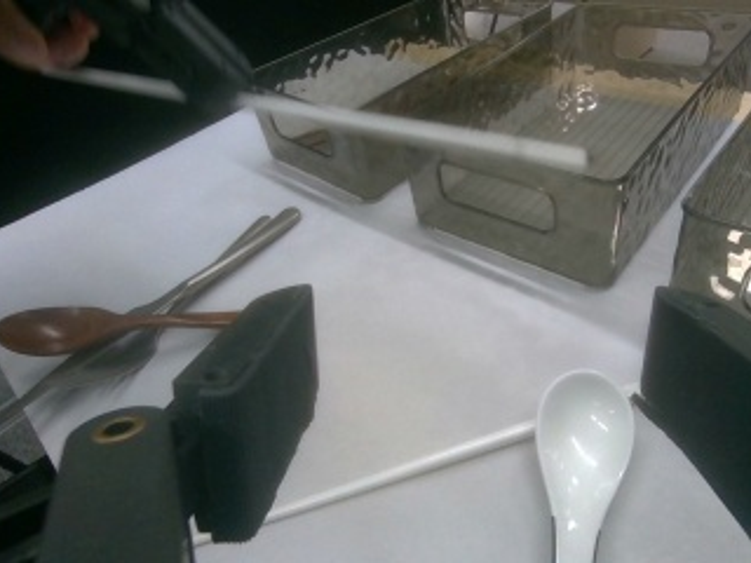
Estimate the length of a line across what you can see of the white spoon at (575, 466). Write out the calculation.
Real size ≈ 3.6 cm
Edge pixels: (540, 466), (625, 466)
Apparent size = 625 - 540 = 85 px
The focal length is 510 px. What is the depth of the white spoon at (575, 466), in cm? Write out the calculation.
Depth = focal length * real size / apparent size = 510 * 3.6 / 85 = 21.6 cm
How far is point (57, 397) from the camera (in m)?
0.31
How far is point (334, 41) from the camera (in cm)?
48.8
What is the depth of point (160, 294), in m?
0.36
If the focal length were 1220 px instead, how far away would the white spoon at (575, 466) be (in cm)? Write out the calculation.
Depth = focal length * real size / apparent size = 1220 * 3.6 / 85 = 51.7 cm
